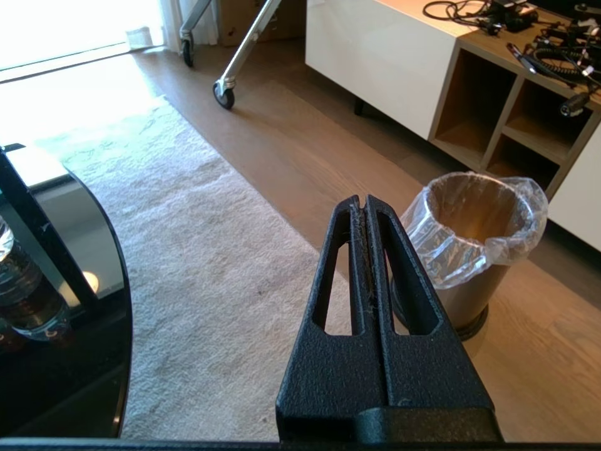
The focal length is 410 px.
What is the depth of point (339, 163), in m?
1.317
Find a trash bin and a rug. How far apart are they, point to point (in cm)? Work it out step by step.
Trash bin: at (475, 215), depth ≈ 85.0 cm
Rug: at (222, 262), depth ≈ 100.8 cm
Offset across the image ≈ 57.2 cm
Depth offset = 100.8 - 85.0 = 15.8 cm
Total distance = sqrt(offset across the image^2 + depth offset^2) = sqrt(57.2^2 + 15.8^2) = 59.3 cm
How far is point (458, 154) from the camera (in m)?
1.164
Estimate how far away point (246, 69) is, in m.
1.714
